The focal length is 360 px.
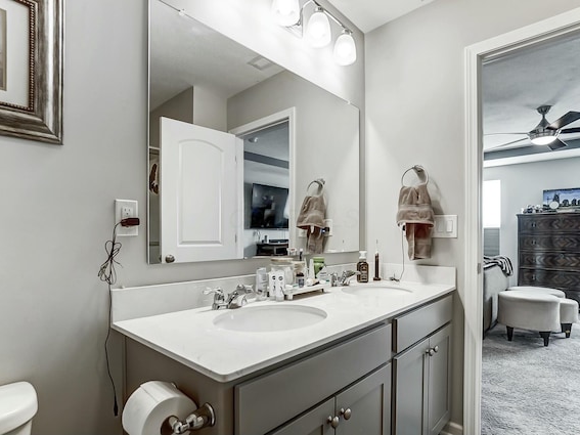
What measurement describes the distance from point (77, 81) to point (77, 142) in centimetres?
20

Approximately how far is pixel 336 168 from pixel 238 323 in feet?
3.91

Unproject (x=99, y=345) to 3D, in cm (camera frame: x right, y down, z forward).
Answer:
(-62, 41, 116)

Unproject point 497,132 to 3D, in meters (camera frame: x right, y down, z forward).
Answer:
(2.81, -1.15, 4.79)

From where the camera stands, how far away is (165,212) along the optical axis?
133 cm

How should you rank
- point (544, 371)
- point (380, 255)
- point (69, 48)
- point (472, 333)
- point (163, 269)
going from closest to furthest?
point (69, 48) → point (163, 269) → point (472, 333) → point (380, 255) → point (544, 371)

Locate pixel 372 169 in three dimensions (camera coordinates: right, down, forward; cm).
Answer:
(55, -32, 235)

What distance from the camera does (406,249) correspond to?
213cm

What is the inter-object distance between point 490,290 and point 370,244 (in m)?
2.04

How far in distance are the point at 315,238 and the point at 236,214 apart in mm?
586

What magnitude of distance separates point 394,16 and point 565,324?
360cm

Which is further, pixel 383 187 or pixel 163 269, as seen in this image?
pixel 383 187

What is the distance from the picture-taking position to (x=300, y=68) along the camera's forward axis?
1927 millimetres

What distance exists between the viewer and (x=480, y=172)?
1.90 m

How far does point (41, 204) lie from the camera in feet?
3.45

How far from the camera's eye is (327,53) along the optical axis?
213 cm

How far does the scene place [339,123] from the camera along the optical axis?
87.0 inches

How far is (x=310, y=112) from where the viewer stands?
2.00 m

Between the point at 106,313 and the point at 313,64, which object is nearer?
the point at 106,313

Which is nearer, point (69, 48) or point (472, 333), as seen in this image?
point (69, 48)

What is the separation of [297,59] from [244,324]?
1.38 meters

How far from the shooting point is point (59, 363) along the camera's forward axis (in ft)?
3.53

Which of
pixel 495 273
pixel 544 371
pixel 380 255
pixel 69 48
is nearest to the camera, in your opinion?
pixel 69 48
